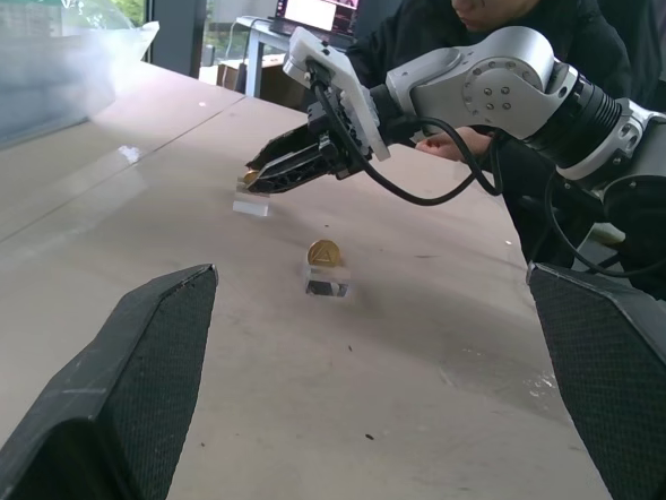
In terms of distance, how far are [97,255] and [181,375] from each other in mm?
245

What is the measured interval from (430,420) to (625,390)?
0.626ft

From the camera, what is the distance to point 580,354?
8.0 cm

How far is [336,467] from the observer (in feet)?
0.677

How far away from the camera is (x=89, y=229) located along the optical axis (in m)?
0.311

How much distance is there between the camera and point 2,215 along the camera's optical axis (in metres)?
0.299

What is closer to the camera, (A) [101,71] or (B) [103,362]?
(B) [103,362]

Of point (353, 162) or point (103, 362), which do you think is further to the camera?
point (353, 162)

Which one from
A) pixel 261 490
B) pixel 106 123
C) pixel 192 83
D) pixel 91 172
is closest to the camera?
pixel 261 490

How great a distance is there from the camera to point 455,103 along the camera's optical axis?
1.028ft

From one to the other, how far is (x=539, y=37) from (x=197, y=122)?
37.6 cm

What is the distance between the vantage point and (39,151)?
1.256 ft

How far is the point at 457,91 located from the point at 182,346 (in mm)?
282

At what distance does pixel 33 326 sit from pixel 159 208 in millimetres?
144

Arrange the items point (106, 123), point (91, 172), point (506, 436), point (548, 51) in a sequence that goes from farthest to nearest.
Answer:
point (106, 123) > point (91, 172) > point (548, 51) > point (506, 436)

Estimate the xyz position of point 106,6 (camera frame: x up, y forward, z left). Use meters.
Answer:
(0.226, 0.410, 0.209)

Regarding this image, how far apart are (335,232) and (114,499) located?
1.095ft

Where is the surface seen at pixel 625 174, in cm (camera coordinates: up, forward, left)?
(5.3, 30.9, -20.6)

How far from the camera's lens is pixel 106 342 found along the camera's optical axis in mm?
66

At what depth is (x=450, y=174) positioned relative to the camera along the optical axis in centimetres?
63.3

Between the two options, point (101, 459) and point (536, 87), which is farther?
point (536, 87)

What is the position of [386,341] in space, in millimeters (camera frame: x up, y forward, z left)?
(-59, 289, -35)

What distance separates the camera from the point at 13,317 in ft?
0.761
